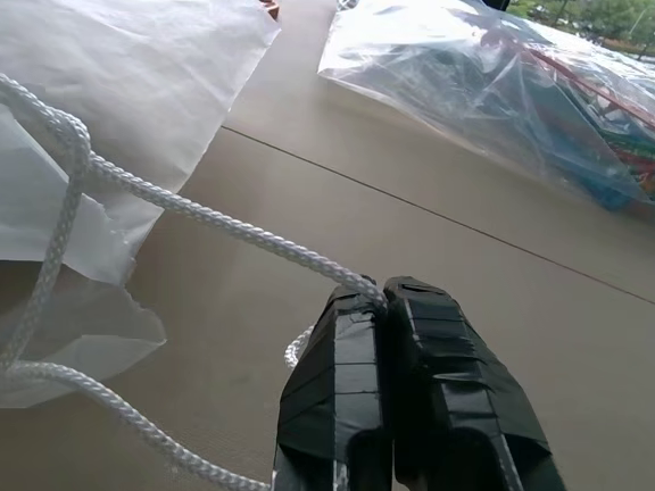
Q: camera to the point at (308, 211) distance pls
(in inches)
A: Roughly 9.2in
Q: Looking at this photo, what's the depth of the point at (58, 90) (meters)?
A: Roughly 0.137m
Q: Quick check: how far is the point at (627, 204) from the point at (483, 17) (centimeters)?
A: Roughly 19.7cm
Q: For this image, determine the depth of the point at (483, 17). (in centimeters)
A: Roughly 38.4cm
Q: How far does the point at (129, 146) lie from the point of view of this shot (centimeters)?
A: Roughly 15.0cm
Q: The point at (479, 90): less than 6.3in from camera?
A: Nope
